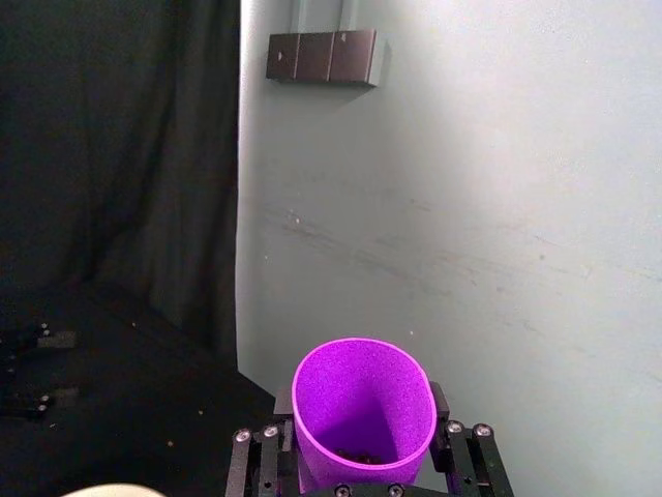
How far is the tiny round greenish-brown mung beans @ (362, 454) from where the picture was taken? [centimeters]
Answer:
16.8
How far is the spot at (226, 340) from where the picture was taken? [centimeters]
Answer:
98.0
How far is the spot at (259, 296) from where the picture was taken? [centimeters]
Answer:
103.1
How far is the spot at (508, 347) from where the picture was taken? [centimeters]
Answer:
66.5
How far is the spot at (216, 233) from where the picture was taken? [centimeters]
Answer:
94.4
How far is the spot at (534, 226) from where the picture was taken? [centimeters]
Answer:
61.9
